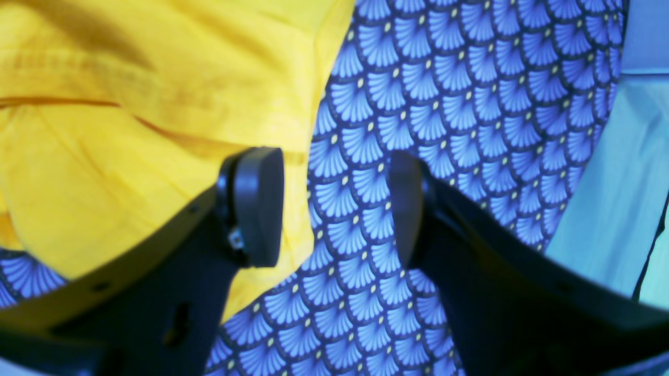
Q1. Is pixel <564, 249> or is pixel <553, 85> the farther one from the camera?
A1. Pixel <564, 249>.

Q2. Is pixel <519, 143> or is pixel <414, 59> the farther one from the camera?
A2. Pixel <519, 143>.

Q3. Is pixel <308, 197> or is pixel <169, 227> the farther one from the camera?
A3. Pixel <308, 197>.

Q4. I'd like to know the distance between pixel <169, 227> and pixel <414, 59>. I need it in cm.
A4. Approximately 18.6 cm.

Q5. How far away does pixel <191, 246> sit from the point where this was shot? I need it in cm.
A5. Approximately 7.1 cm.

Q6. Distance of pixel <553, 85> relative to pixel <519, 143>? I need it in cm.
A6. Approximately 5.4 cm.

Q7. distance pixel <308, 197> and pixel <564, 249>
I need it in cm.
A7. Approximately 27.8 cm.

